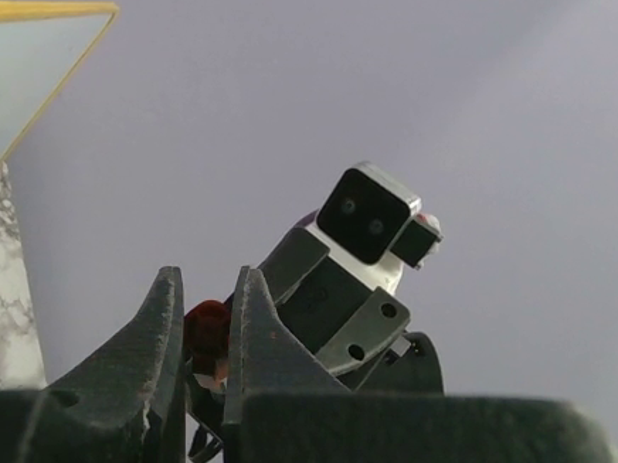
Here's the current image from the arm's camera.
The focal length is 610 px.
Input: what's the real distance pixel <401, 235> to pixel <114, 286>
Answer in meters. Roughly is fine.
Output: Somewhere around 0.57 meters.
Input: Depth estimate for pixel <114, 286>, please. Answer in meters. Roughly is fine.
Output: It's roughly 0.81 meters from the lens.
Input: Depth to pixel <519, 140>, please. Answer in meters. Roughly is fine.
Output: 0.82 meters or so.
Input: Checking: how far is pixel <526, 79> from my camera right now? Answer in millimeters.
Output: 821 millimeters.
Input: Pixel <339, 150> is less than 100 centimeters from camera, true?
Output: Yes
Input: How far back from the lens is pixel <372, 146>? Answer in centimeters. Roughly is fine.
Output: About 82 centimeters.
